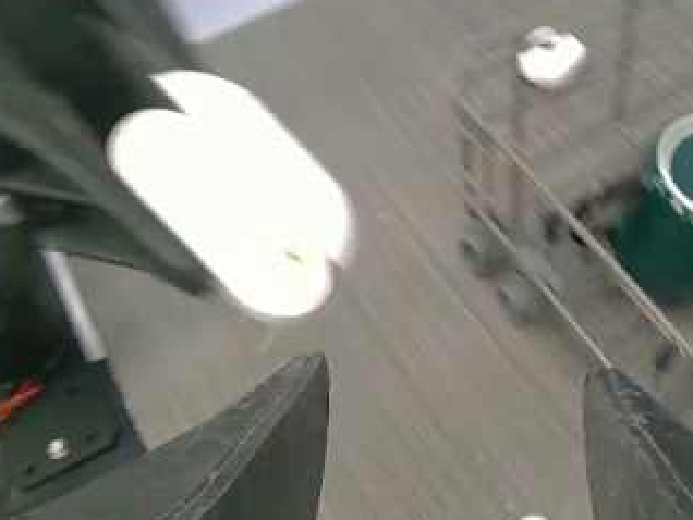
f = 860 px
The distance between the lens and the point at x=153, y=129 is twenty-three centimetres.
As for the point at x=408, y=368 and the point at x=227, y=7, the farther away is the point at x=227, y=7.
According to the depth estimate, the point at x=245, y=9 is eighty-one centimetres from the camera.
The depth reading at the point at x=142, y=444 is fifty-six centimetres.
